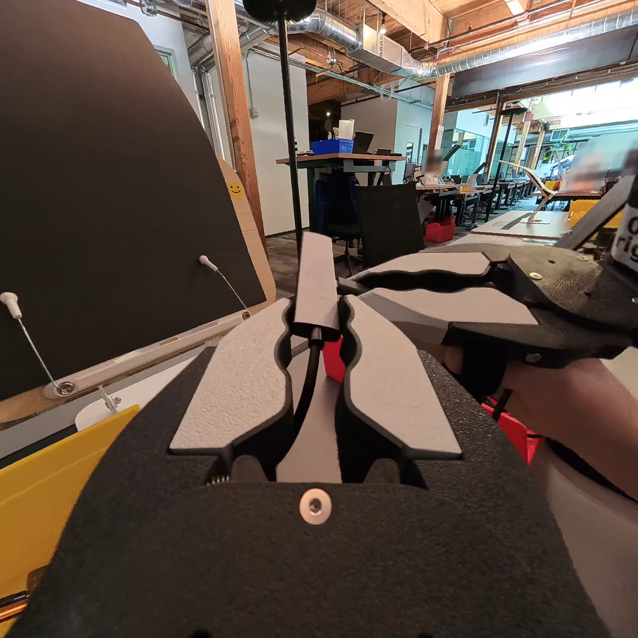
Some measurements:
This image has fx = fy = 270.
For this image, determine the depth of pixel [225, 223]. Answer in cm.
36.9 cm, roughly.
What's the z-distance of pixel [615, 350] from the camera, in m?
Somewhere near 0.116 m.
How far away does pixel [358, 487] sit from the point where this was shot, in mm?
About 52 mm from the camera.
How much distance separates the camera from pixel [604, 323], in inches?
Pixel [604, 323] sits about 4.7 in away.
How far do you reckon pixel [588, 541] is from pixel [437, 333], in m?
Around 0.295 m, point to point.
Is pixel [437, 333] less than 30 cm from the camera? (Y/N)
Y
